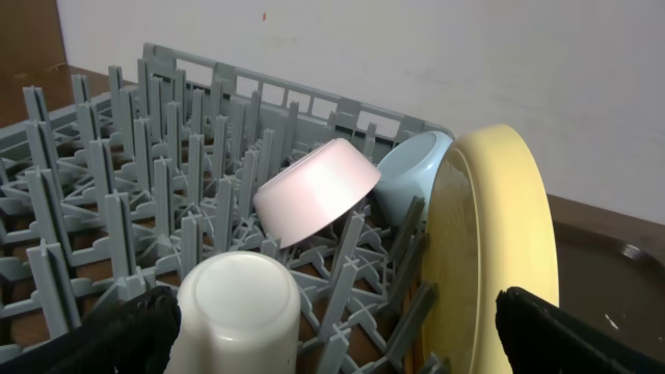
Prompt: which way to nudge the arm for the yellow plate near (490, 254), left or right
Response: Right.

Prompt: How far does the hand have to reach forward to get level with the yellow plate (centimeters)?
Response: 3.6 cm.

